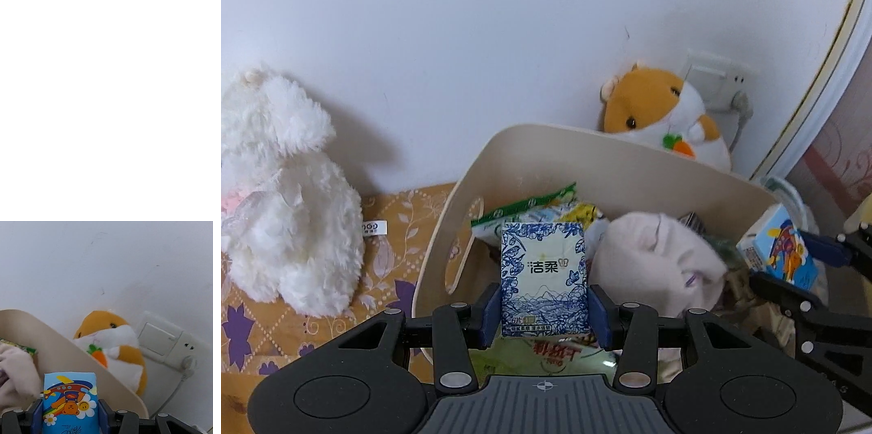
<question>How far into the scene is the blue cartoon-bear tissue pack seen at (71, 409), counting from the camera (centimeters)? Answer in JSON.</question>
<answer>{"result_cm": 10.9}</answer>
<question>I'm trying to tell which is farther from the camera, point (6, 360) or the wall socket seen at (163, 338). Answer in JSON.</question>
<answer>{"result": "wall socket seen at (163, 338)"}</answer>
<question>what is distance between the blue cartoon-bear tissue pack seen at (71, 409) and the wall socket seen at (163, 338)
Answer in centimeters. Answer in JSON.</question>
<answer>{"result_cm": 28.9}</answer>
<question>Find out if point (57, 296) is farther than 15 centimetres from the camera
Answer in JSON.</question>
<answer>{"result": true}</answer>
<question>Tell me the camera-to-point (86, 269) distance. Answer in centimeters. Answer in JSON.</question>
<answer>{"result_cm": 32.9}</answer>
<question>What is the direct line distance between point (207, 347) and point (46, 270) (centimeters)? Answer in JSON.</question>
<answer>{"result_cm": 36.7}</answer>
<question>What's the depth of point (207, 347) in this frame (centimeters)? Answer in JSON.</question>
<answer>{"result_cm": 35.8}</answer>
